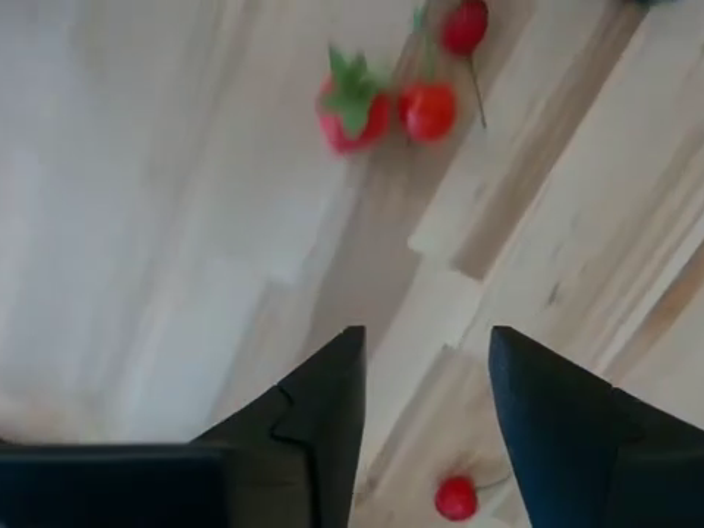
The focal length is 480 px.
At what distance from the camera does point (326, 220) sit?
240mm

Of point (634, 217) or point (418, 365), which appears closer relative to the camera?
point (634, 217)

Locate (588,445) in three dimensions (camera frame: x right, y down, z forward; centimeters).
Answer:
(3.2, 2.5, 6.1)

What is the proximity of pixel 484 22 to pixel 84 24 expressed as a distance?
175 mm

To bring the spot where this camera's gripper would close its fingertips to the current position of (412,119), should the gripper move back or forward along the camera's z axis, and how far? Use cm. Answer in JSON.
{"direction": "forward", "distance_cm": 10.1}

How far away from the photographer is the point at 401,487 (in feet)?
0.959

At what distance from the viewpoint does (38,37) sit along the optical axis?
223 millimetres

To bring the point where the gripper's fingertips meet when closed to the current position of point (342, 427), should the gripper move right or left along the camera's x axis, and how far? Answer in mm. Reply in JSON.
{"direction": "left", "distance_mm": 21}

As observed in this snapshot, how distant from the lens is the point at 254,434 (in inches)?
2.37

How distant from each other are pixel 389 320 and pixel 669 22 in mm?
190

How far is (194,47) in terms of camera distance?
0.219 meters

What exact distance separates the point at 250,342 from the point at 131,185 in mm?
100

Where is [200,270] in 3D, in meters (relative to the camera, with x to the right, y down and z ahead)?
(-0.078, 0.004, 0.255)

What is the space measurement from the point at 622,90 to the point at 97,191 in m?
0.255

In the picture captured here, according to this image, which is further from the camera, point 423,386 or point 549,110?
point 423,386

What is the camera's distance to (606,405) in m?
0.065

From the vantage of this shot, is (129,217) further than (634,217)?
Yes

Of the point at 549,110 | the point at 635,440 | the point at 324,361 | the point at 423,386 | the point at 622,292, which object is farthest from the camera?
the point at 423,386

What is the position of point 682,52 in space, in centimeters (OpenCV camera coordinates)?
(14.7, -9.5, 19.8)

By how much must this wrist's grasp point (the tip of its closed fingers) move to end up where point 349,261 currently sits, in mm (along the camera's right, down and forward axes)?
(-20, -21, 138)

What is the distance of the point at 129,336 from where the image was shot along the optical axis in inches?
10.73

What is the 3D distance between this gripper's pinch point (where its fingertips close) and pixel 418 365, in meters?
0.160

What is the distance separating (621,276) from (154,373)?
26.2cm

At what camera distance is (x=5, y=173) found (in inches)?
9.72

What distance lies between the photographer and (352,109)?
0.208 m

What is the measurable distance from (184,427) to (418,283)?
167 mm

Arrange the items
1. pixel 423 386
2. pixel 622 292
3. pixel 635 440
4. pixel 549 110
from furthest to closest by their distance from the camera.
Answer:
pixel 423 386, pixel 622 292, pixel 549 110, pixel 635 440
